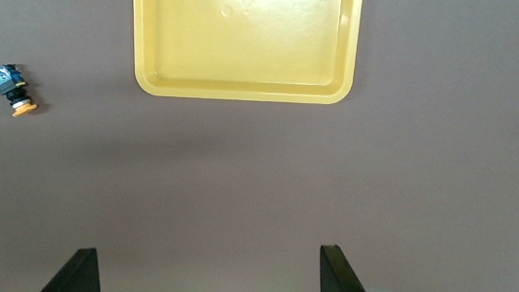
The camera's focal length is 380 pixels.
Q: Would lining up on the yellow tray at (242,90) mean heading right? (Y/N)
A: Y
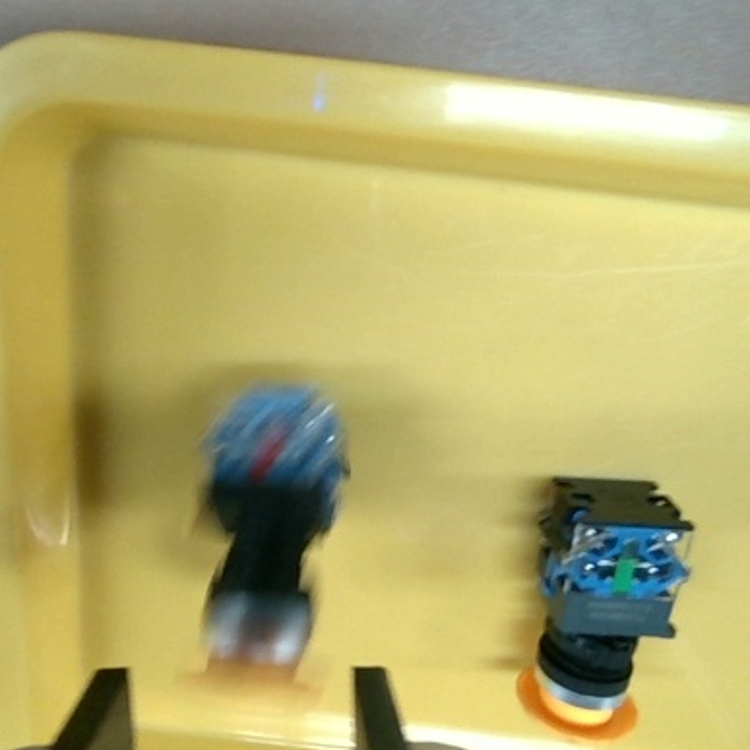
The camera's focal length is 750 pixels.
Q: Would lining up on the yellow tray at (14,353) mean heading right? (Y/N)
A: N
